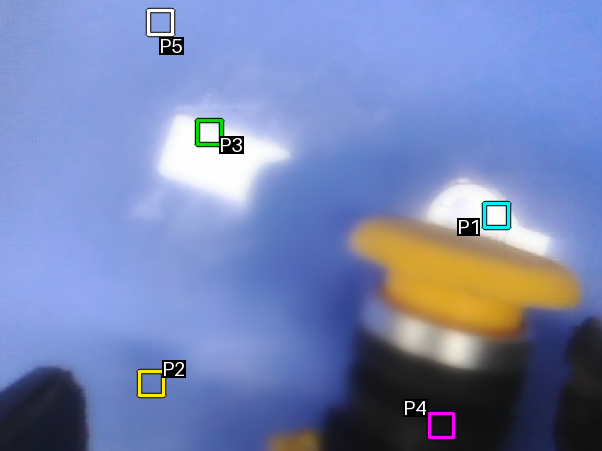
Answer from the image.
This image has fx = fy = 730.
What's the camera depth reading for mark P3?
~5.2 inches
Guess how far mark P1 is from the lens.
~5.0 inches
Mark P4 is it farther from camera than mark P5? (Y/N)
N
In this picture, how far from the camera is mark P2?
~5.3 inches
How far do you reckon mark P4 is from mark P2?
~2.3 inches
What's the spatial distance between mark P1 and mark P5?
~2.7 inches
